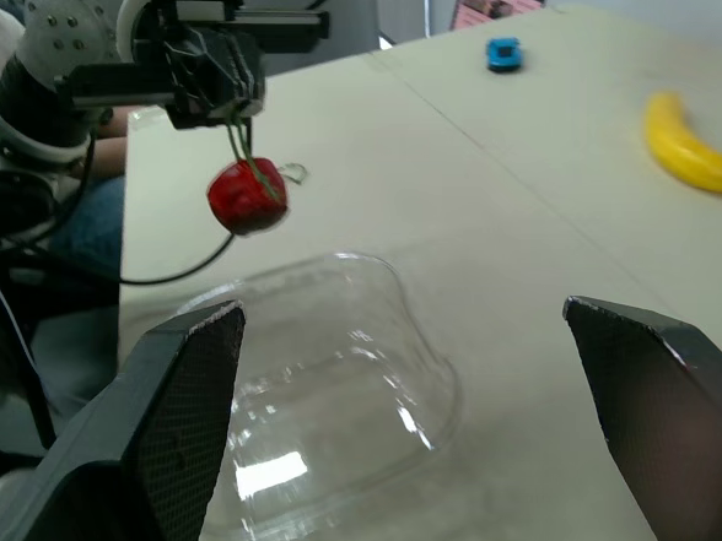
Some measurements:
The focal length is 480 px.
In this image, the depth of the spot at 656,277 is roughly 35 centimeters.
Of the spot at 531,231 and the spot at 442,506, the lower depth value goes to the spot at 442,506.
Seen from the camera, the spot at 490,513 lies at a depth of 25 centimeters.
The distance from the camera to the spot at 133,280 comes out to 43 centimeters.
Straight-line distance, the spot at 58,162 to the spot at 656,277: 43 centimeters.
The spot at 373,71 sits 72 centimeters from the camera.
